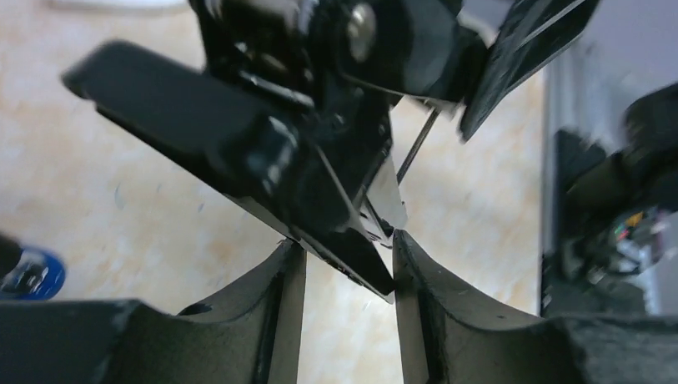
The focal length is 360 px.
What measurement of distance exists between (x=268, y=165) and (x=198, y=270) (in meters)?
0.23

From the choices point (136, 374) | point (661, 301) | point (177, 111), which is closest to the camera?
point (136, 374)

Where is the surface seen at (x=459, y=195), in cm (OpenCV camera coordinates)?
(12.1, 0.4, 35.7)

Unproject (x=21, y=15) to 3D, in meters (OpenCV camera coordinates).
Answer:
(-0.283, -0.157, 0.328)

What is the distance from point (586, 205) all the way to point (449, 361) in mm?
381

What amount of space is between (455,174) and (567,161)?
15.1 cm

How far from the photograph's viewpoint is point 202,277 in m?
0.27

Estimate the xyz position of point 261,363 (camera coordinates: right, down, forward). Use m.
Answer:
(-0.015, 0.032, 0.068)

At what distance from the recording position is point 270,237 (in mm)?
291

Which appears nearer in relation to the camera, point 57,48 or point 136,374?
point 136,374

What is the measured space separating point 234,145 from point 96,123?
0.30 meters

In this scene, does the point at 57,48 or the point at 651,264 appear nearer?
the point at 57,48

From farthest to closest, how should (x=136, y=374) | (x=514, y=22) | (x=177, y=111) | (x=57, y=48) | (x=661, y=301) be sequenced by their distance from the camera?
(x=661, y=301)
(x=57, y=48)
(x=514, y=22)
(x=177, y=111)
(x=136, y=374)

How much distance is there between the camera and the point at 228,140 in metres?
0.06

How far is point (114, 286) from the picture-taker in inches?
9.80

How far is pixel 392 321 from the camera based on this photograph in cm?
28.4

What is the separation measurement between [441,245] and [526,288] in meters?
0.09

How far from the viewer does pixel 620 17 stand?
1.661 ft

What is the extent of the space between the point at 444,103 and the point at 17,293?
266 millimetres

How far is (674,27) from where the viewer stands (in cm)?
49.5

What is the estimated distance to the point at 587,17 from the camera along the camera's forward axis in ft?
0.47

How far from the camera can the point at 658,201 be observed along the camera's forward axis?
302 mm

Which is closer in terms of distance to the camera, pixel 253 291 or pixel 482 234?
pixel 253 291
